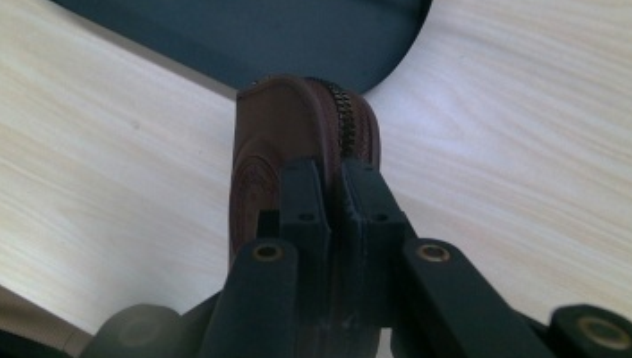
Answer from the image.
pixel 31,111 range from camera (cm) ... 26
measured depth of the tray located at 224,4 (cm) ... 25
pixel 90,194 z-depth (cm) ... 27
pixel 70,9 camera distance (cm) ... 25
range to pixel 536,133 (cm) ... 26
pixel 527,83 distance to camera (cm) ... 26
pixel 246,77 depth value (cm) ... 26
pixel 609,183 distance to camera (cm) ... 26
